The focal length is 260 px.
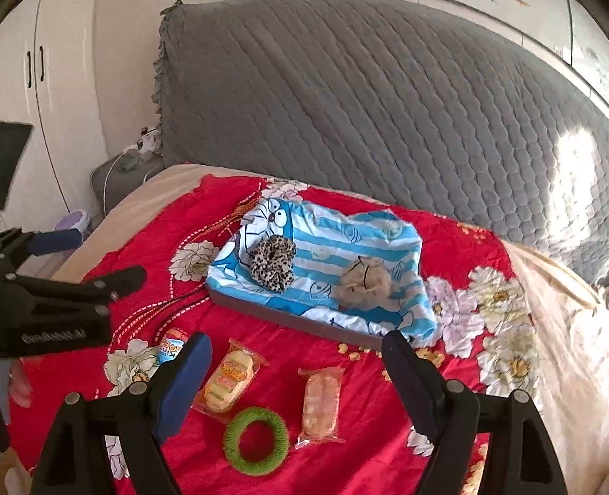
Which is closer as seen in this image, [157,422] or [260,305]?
[157,422]

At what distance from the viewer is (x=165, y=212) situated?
0.519 metres

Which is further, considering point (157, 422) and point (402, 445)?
point (402, 445)

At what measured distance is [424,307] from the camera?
0.998 feet

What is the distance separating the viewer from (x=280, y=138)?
64.3cm

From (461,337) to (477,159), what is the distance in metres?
0.465

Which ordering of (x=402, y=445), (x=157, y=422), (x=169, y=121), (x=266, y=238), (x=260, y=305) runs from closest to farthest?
1. (x=157, y=422)
2. (x=402, y=445)
3. (x=260, y=305)
4. (x=266, y=238)
5. (x=169, y=121)

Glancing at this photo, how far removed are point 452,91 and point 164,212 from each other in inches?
29.62

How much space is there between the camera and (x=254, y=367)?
0.949 feet

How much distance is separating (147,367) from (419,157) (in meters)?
0.733

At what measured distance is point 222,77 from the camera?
21.68 inches

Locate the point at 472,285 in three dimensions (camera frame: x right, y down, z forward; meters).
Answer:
(0.295, 0.061, 0.379)

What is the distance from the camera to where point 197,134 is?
662 mm

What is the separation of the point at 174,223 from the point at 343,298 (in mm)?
377

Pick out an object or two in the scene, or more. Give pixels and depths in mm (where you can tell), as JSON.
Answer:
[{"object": "blue striped cartoon cloth", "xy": [343, 245], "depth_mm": 456}, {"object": "chocolate egg", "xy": [172, 343], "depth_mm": 289}, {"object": "yellow snack pack", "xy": [230, 380], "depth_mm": 259}, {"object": "clear snack pack", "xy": [322, 403]}, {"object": "green ring", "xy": [256, 440]}, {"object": "leopard scrunchie", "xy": [273, 261], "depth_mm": 404}]

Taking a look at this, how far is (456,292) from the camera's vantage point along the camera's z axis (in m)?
0.372

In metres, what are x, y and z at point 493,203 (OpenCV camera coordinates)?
(0.484, -0.120, 0.525)

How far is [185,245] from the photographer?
17.89 inches
